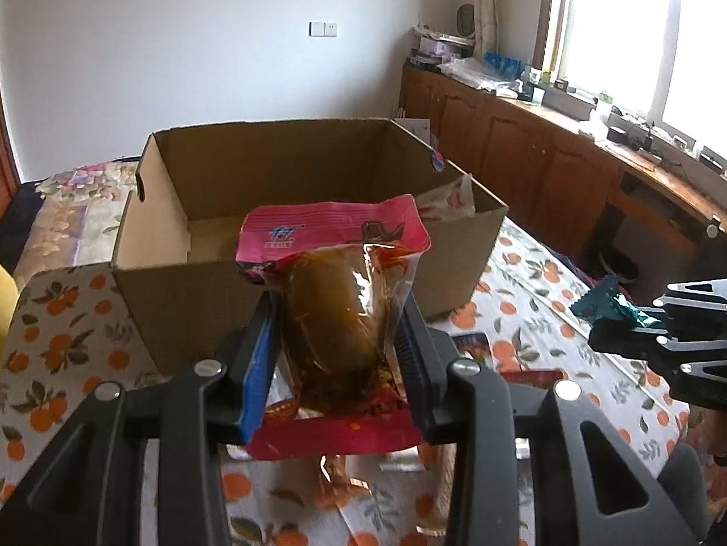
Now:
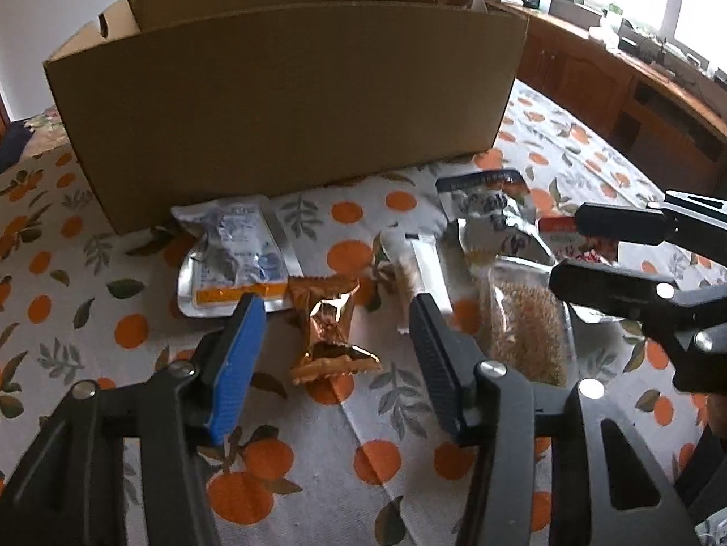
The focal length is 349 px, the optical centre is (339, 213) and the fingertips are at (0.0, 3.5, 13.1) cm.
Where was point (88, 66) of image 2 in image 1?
[153, 280]
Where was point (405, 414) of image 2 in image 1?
[382, 517]
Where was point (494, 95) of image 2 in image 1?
[472, 270]
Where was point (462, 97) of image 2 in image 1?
[445, 278]
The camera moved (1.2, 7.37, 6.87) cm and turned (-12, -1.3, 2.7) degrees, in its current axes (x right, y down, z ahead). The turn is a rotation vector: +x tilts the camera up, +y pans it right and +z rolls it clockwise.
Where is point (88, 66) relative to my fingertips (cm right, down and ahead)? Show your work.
Match in image 1: (153, 280)
Lens distortion: too large to triangulate
Depth by eye ≈ 12.0 cm
Right of the camera ≈ -11.7 cm
Down from the camera ≈ -6.8 cm
Offset = (right, down, depth) − fingertips = (-11.7, -6.8, 12.0) − (0.0, 3.5, 13.1) = (-11.7, -10.3, -1.1) cm
Would the fingertips close on that exact spot? no
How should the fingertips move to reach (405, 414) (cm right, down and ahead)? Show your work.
Match in image 1: (382, 517)
Lens distortion: too large to triangulate
Depth by eye ≈ 13.3 cm
Right of the camera ≈ 2.9 cm
Down from the camera ≈ 8.9 cm
Offset = (right, down, depth) − fingertips = (2.9, 8.9, 13.3) − (0.0, 3.5, 13.1) = (2.9, 5.4, 0.2) cm
Would the fingertips close on that exact spot? no
